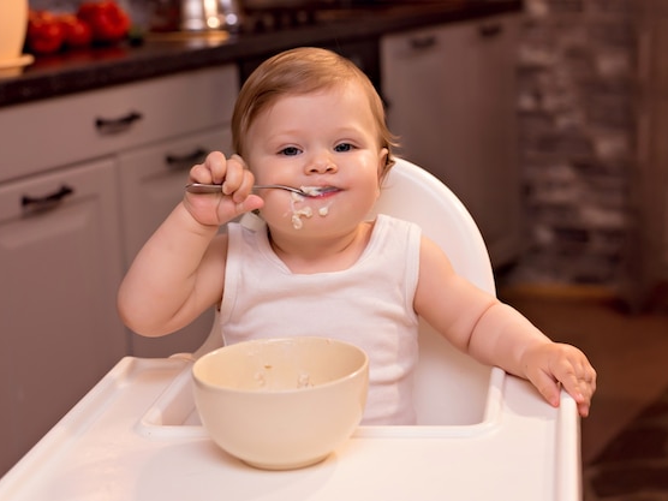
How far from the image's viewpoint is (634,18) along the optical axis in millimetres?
3603

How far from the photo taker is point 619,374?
321 centimetres

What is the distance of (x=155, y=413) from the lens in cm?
109

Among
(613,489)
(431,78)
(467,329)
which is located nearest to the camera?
(467,329)

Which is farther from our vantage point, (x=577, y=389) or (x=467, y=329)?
(x=467, y=329)

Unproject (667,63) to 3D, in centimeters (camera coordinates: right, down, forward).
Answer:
(105, -59, 356)

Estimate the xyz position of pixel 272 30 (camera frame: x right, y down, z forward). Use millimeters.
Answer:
(-156, -555, 2859)

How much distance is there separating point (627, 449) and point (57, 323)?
1.40 metres

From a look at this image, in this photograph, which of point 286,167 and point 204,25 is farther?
point 204,25

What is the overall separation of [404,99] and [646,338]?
107 cm

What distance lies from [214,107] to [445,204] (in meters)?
1.32

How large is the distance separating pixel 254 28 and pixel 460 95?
0.89m

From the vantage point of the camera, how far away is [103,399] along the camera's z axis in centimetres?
115

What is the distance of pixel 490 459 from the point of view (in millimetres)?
951

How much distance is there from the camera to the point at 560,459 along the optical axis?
0.93 meters

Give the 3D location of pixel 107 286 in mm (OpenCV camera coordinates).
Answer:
(-470, 75, 2355)

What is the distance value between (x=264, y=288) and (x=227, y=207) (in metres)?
0.19

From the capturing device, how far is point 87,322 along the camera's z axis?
7.58 feet

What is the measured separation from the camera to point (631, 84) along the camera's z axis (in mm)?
3701

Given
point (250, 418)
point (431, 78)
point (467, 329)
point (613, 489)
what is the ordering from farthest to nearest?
point (431, 78)
point (613, 489)
point (467, 329)
point (250, 418)

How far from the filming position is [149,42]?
2.84 metres

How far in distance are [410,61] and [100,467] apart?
2450 millimetres

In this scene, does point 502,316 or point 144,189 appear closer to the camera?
point 502,316
